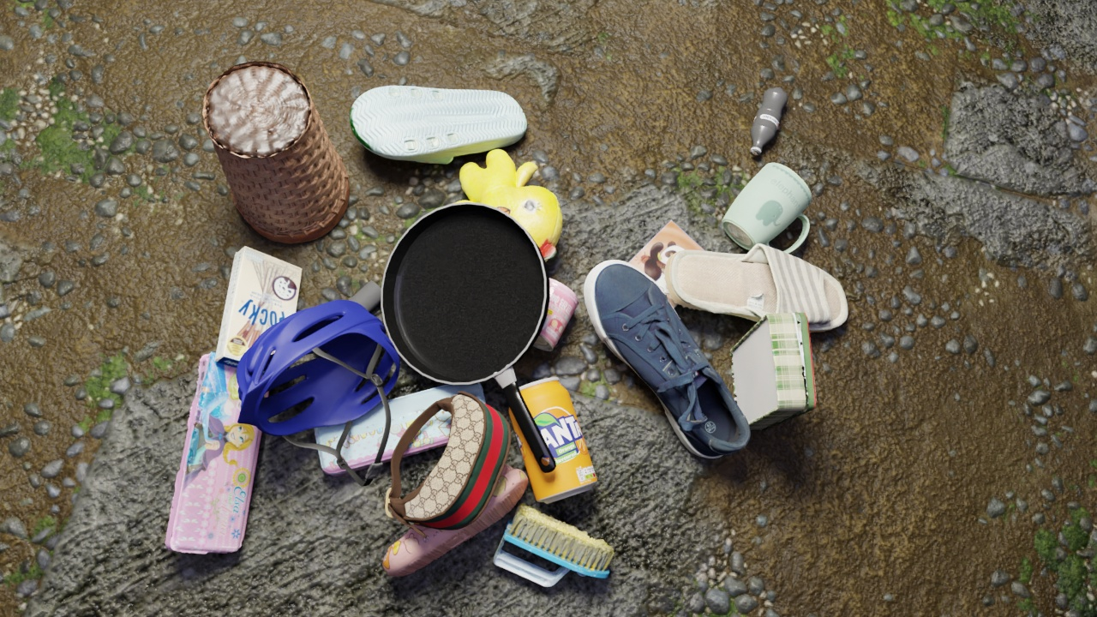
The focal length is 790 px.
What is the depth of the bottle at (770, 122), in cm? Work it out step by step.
Edge pixels: (780, 87), (755, 157)
Physical size ≈ 10.8 cm
Apparent size = sqrt((780 - 755)^2 + (157 - 87)^2) = 74 px
Distance from the camera = focal length * physical size / apparent size = 790 * 10.8 / 74 = 115.3 cm
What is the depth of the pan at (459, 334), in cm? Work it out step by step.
Edge pixels: (438, 208), (552, 470)
Physical size ≈ 34.9 cm
Apparent size = sqrt((552 - 438)^2 + (470 - 208)^2) = 286 px
Distance from the camera = focal length * physical size / apparent size = 790 * 34.9 / 286 = 96.4 cm
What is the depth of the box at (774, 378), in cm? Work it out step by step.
Edge pixels: (773, 313), (773, 424)
Physical size ≈ 13.5 cm
Apparent size = 424 - 313 = 111 px
Distance from the camera = focal length * physical size / apparent size = 790 * 13.5 / 111 = 96.1 cm
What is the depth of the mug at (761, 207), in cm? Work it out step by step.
Edge pixels: (721, 222), (809, 222)
Physical size ≈ 12.2 cm
Apparent size = 809 - 721 = 88 px
Distance from the camera = focal length * physical size / apparent size = 790 * 12.2 / 88 = 109.5 cm
